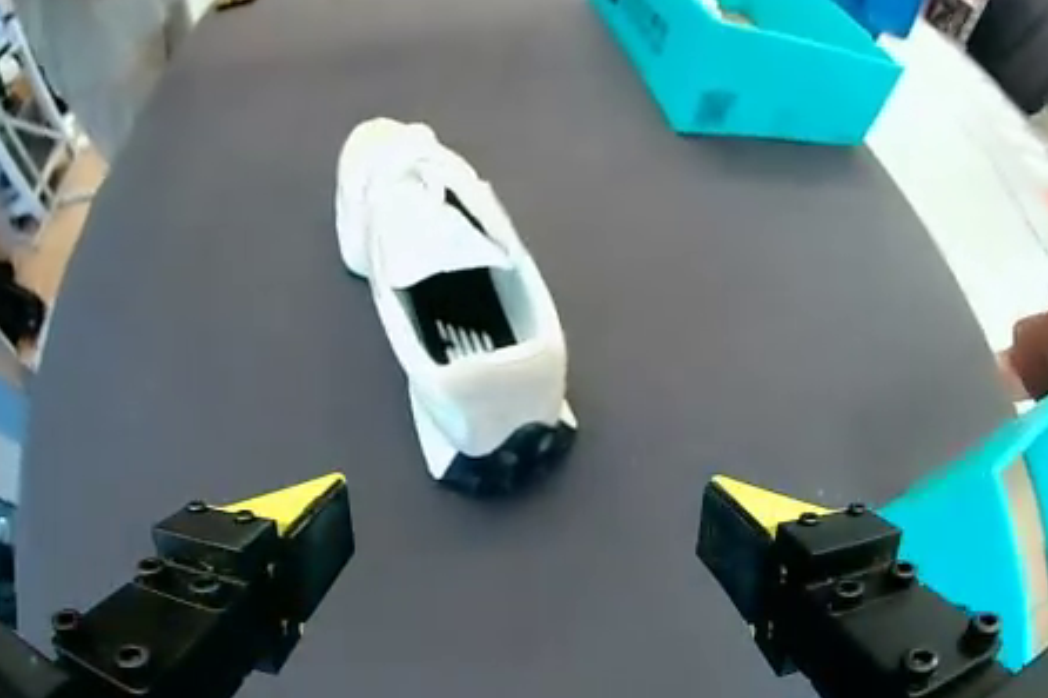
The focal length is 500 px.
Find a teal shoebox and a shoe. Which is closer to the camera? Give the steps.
Teal shoebox: at (795, 74), depth ~ 42.8 cm
Shoe: at (461, 297), depth ~ 26.5 cm
Depths: 26.5 < 42.8
Closer: shoe
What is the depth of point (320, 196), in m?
0.398
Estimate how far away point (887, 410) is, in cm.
33.6
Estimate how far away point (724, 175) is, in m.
0.464
